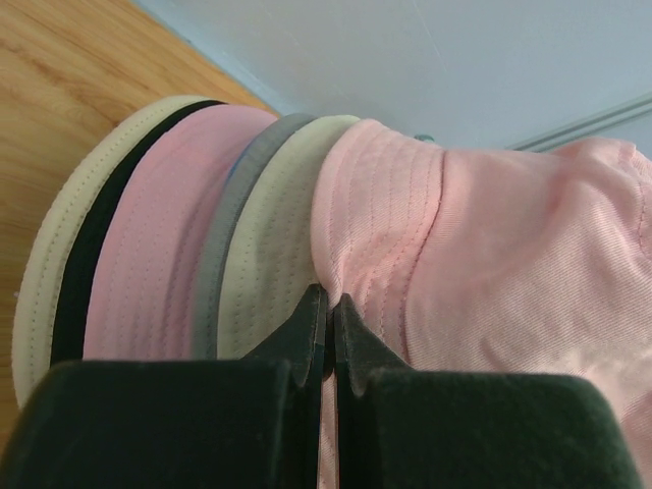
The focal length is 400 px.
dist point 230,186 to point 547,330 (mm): 119
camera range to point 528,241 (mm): 133
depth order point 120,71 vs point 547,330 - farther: point 120,71
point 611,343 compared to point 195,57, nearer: point 611,343
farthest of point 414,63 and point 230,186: point 414,63
